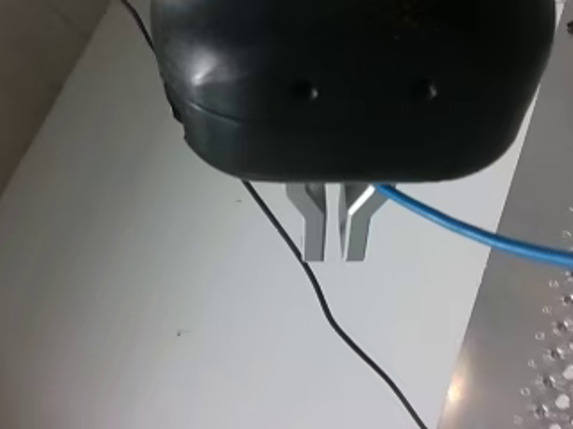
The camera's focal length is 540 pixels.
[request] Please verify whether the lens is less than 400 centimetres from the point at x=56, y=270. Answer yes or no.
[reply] Yes.
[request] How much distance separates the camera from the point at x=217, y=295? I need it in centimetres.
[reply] About 143.0 centimetres from the camera.
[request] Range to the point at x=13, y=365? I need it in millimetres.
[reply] The point at x=13, y=365 sits about 1731 millimetres away.
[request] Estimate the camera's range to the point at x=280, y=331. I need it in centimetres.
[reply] 128.3 centimetres from the camera.
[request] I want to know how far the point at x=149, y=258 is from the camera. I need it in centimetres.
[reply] Roughly 162.6 centimetres from the viewpoint.
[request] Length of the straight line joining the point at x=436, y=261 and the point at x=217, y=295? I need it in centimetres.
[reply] About 57.8 centimetres apart.
